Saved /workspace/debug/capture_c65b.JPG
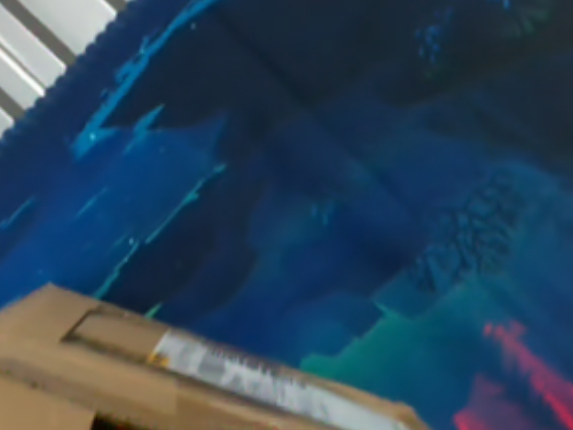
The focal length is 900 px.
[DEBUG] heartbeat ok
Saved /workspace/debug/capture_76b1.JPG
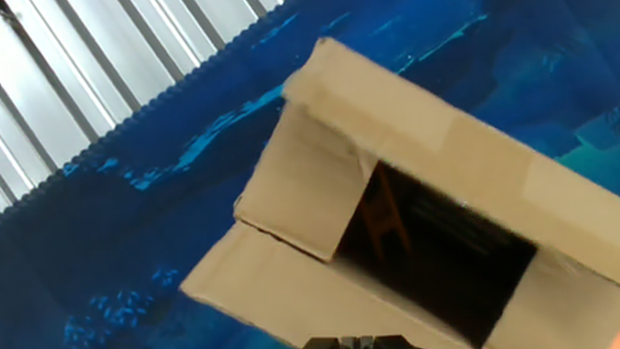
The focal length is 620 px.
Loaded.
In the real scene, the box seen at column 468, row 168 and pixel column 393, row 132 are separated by 40mm, point to point.
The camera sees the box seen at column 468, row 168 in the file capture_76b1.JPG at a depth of 298mm.
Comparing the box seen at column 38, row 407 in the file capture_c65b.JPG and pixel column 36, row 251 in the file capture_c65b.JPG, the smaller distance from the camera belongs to the box seen at column 38, row 407 in the file capture_c65b.JPG.
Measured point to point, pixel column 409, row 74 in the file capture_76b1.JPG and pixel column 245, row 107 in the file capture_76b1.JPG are 126mm apart.
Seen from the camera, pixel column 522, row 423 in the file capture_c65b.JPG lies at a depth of 500mm.
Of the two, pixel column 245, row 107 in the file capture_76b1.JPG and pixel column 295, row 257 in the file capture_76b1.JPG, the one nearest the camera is pixel column 295, row 257 in the file capture_76b1.JPG.
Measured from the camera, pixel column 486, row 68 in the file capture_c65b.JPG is 498mm away.
